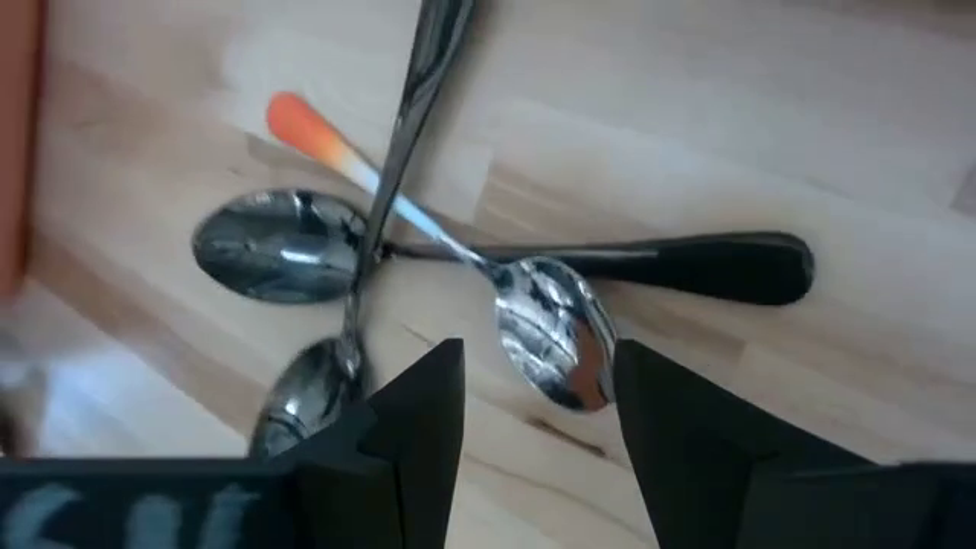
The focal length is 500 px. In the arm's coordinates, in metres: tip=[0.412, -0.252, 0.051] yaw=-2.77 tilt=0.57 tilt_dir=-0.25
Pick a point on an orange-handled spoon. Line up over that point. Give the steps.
Orange-handled spoon: pixel (557, 330)
Going straight down, the gripper lands at: (584, 339)
Offset right in the picture ≈ -0.008 m
Offset up in the picture ≈ 0.002 m
Picture right, in the arm's axes = (cos(yaw), sin(yaw)) = (cos(-2.77), sin(-2.77)) = (-0.932, -0.363)
Picture up, in the arm's axes = (-sin(yaw), cos(yaw)) = (0.363, -0.932)
Move = offset right × picture right + offset up × picture up = -0.008 × (-0.932, -0.363) + 0.002 × (0.363, -0.932) = (0.008, 0.001) m
Target = tip + move = (0.412, -0.252) + (0.008, 0.001) = (0.420, -0.251) m
Distance to move = √(0.008² + 0.001²) = 0.008 m
Lined up to begin with (within 0.02 m)? 0.008 < 0.02, so yes
